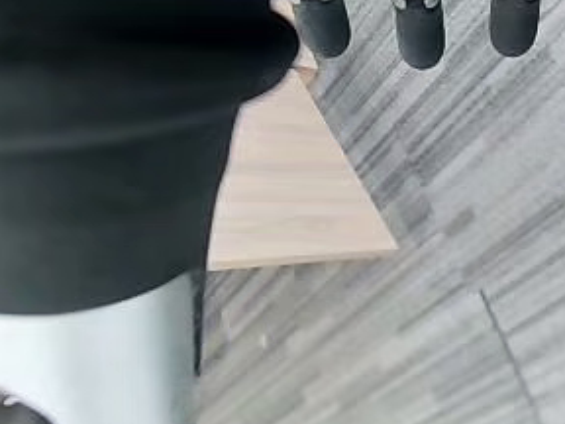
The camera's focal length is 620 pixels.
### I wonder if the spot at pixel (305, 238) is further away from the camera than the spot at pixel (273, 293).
no

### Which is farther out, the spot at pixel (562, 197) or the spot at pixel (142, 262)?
the spot at pixel (562, 197)

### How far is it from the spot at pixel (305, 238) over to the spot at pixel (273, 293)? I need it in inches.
18.7 in

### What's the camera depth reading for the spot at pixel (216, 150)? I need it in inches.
2.6 in

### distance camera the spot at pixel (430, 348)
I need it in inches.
36.0 in

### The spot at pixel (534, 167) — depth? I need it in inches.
29.1 in

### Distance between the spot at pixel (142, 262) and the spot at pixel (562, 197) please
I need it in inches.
29.1 in

